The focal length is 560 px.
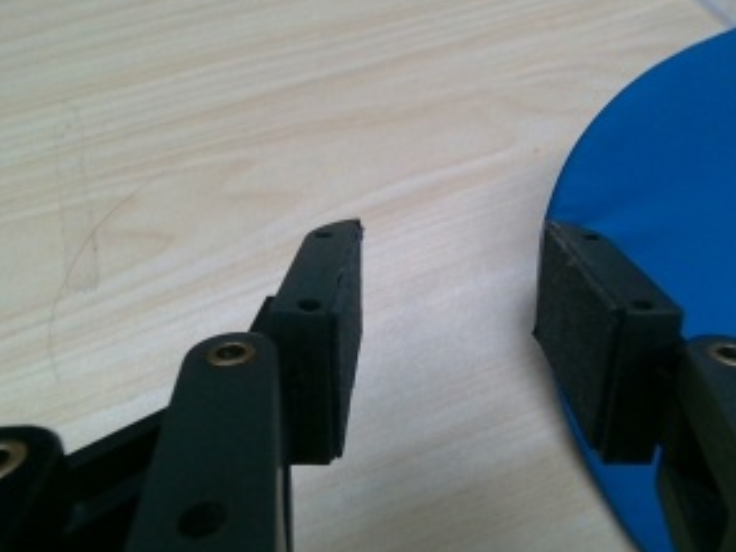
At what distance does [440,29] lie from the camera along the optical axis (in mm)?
217

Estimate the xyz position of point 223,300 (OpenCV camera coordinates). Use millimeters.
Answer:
(-40, 7, 160)

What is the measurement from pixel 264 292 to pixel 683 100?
4.78 inches

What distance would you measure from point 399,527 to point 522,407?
1.59 inches

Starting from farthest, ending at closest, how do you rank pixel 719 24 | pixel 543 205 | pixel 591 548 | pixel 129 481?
pixel 719 24 → pixel 543 205 → pixel 591 548 → pixel 129 481

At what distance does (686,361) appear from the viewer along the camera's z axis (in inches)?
2.80

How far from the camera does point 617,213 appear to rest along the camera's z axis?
0.431 ft

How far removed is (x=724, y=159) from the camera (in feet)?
0.44

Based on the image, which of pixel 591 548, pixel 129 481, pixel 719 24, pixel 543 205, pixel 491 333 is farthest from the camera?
pixel 719 24

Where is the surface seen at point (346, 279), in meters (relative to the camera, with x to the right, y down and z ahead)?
(-0.004, 0.001, 0.096)

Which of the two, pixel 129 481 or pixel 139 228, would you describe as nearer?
pixel 129 481

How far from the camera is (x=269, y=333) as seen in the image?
0.08m

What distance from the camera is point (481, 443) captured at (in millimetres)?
131

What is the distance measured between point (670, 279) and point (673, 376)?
62 mm

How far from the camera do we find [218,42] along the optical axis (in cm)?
22.5

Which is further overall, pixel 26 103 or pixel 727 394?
pixel 26 103

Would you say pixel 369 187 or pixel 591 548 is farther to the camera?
pixel 369 187

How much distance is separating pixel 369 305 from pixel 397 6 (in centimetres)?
14.2

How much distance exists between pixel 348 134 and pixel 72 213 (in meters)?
0.09

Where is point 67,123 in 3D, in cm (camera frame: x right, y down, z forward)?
(-10.7, -5.5, 20.6)

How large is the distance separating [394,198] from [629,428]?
0.354ft

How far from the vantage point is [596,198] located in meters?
0.13

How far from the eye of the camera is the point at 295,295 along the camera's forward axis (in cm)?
8.5
